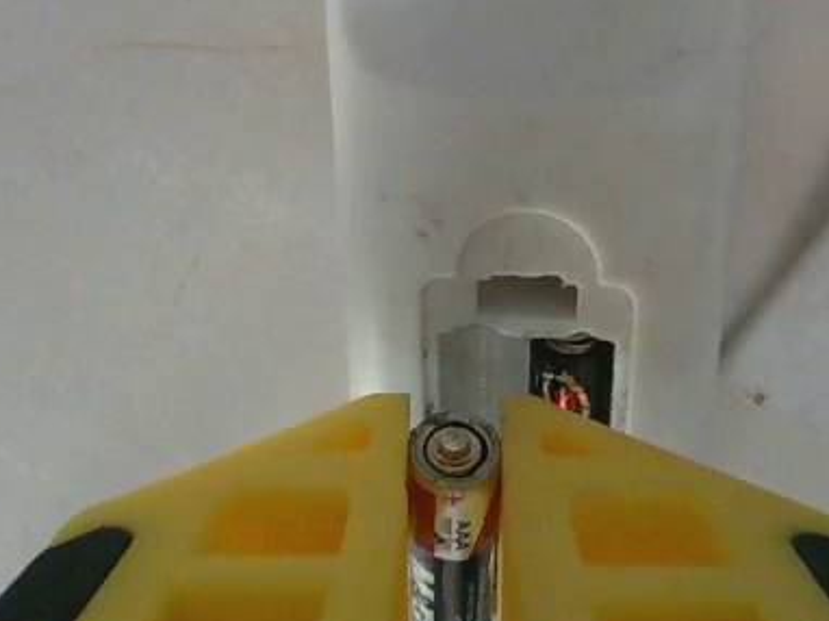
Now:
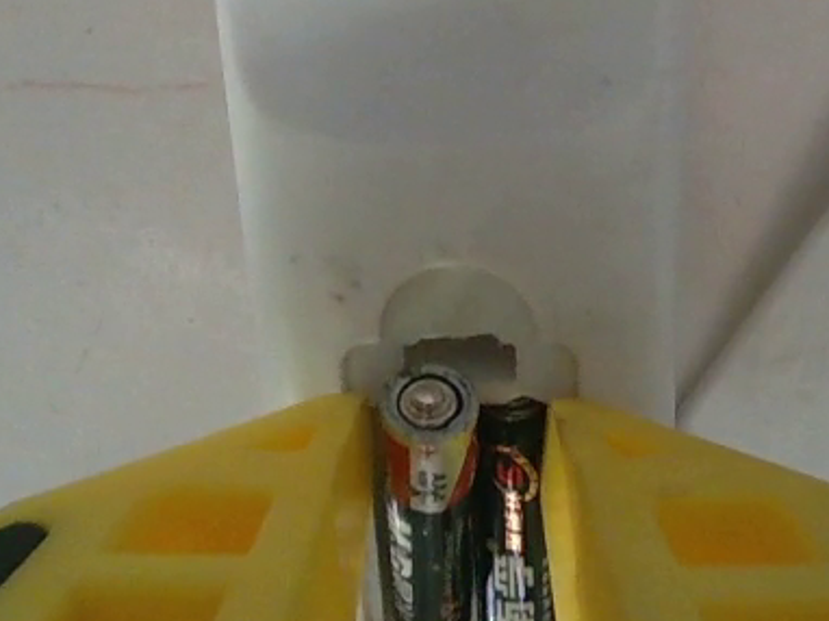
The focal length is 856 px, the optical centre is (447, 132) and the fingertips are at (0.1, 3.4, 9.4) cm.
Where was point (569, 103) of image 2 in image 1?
[645, 70]
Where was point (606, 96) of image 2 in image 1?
[679, 65]
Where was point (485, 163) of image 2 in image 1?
[564, 122]
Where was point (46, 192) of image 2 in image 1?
[148, 141]
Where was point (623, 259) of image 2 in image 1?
[683, 210]
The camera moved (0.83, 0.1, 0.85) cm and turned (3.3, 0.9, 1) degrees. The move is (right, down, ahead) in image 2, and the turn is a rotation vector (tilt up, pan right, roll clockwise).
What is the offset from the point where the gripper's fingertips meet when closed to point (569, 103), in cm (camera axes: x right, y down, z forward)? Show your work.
Same point in image 1: (645, 70)
Lens distortion: small
Corrected for the turn = (645, 70) rotated by (-3.3, -0.9, -1) degrees = (630, 116)
Shift in x = 630 - 569 = 61 px
Pixels from centre = 630 - 447 = 183 px
Depth = (focal length * move right - pixels from centre * move ahead) / shift = (856 * 0.83 - 183 * 0.85) / 61 = (710.48 - 155.55) / 61 = 554.93 / 61 = 9.1 cm
Right of the camera = (x - centre x) * depth / focal length = (569 - 447) * 9.1 / 856 = 1.3 cm
Down from the camera = (y - centre y) * depth / focal length = (103 - 132) * 9.1 / 856 = -0.3 cm
From the fingertips = (right, down, depth) - fingertips = (1.3, -0.3, 9.1) - (0.1, 3.4, 9.4) = (1.2, -3.7, -0.3) cm
Would the fingertips close on that exact spot? no
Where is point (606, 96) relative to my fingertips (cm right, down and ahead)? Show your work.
Same point in image 1: (679, 65)
Lens distortion: small
Corrected for the turn = (679, 65) rotated by (-3.3, -0.9, -1) degrees = (663, 111)
Shift in x = 663 - 606 = 57 px
Pixels from centre = 663 - 447 = 216 px
Depth = (focal length * move right - pixels from centre * move ahead) / shift = (856 * 0.83 - 216 * 0.85) / 57 = (710.48 - 183.6) / 57 = 526.88 / 57 = 9.2 cm
Right of the camera = (x - centre x) * depth / focal length = (606 - 447) * 9.2 / 856 = 1.7 cm
Down from the camera = (y - centre y) * depth / focal length = (96 - 132) * 9.2 / 856 = -0.4 cm
From the fingertips = (right, down, depth) - fingertips = (1.7, -0.4, 9.2) - (0.1, 3.4, 9.4) = (1.6, -3.8, -0.2) cm
Would the fingertips close on that exact spot? no
